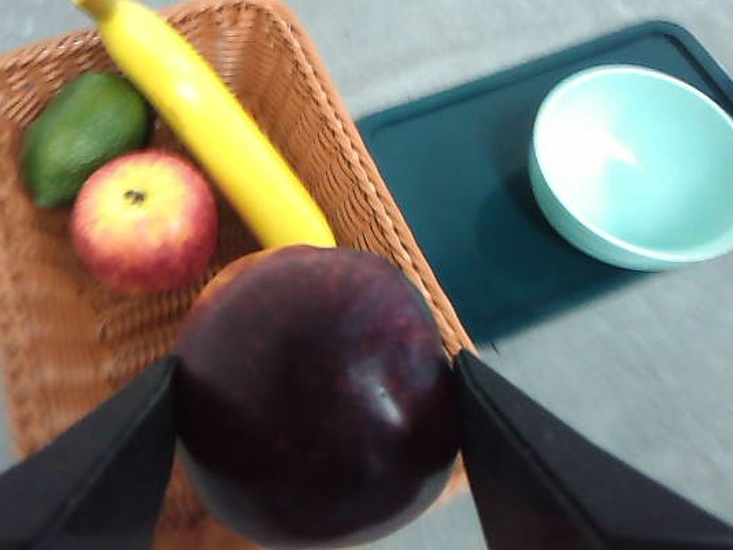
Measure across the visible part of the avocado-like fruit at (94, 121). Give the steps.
Physical size ≈ 7.4 cm
Edges: (25, 178), (135, 89)
Size in the image = √((135 − 25)² + (178 − 89)²) = 141 px
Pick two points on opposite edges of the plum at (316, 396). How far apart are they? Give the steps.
Physical size ≈ 4.9 cm
Edges: (176, 414), (449, 379)
Size in the image = √((449 − 176)² + (414 − 379)²) = 275 px
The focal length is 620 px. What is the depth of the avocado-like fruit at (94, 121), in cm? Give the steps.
Distance from the camera = focal length × physical size ÷ size in the image = 620 × 7.4 ÷ 141 = 32.5 cm
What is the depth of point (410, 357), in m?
0.11
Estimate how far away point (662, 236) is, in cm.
36.3
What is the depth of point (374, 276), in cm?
11.5
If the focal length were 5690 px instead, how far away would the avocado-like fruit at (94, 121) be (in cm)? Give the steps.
Distance from the camera = focal length × physical size ÷ size in the image = 5690 × 7.4 ÷ 141 = 298.6 cm
